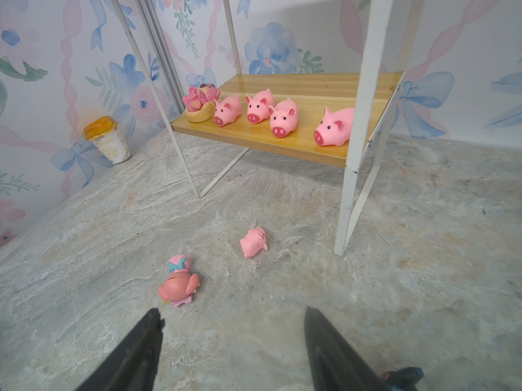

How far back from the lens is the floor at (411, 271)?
11.9 inches
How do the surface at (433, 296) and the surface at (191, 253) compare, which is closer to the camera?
the surface at (433, 296)
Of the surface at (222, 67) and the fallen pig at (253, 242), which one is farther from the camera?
the surface at (222, 67)
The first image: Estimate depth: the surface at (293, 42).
20.3 inches
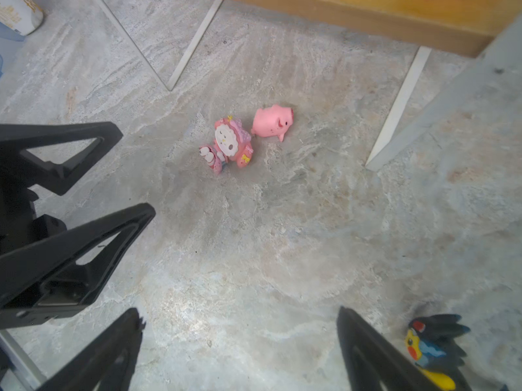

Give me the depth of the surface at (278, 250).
9.6 inches
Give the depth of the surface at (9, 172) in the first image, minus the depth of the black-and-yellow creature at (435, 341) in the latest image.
11.0 inches
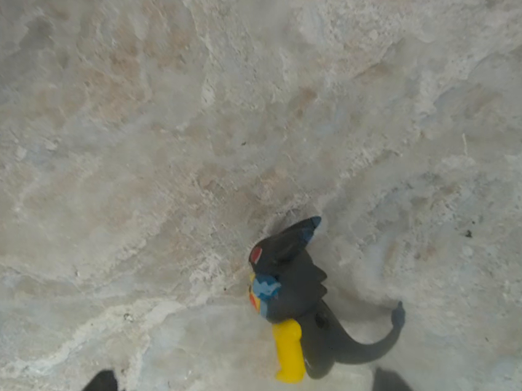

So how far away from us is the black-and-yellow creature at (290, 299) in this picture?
7.2 inches
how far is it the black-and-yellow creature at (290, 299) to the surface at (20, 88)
6.8 inches
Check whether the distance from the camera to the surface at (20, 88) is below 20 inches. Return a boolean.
true
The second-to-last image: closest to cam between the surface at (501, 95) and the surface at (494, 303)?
the surface at (494, 303)
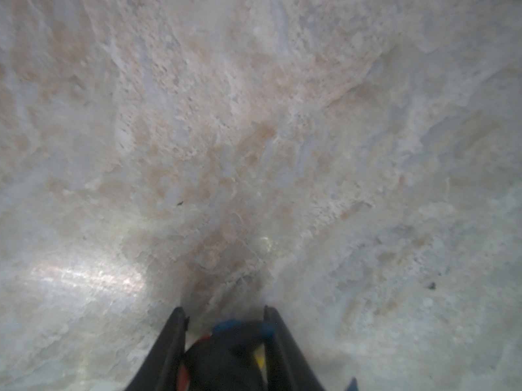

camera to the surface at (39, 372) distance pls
3.2 inches
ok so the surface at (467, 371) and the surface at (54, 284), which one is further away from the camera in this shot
the surface at (467, 371)
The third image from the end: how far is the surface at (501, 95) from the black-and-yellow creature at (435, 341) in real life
9.4 inches
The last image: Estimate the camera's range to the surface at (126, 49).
2.8 inches
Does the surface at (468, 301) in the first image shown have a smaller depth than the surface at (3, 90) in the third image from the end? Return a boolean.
true
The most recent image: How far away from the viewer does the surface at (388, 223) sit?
4.4 inches
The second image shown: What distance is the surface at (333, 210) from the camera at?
9.6 inches
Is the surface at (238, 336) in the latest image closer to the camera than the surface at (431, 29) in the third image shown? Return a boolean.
true
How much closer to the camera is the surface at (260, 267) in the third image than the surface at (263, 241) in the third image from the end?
2.4 inches
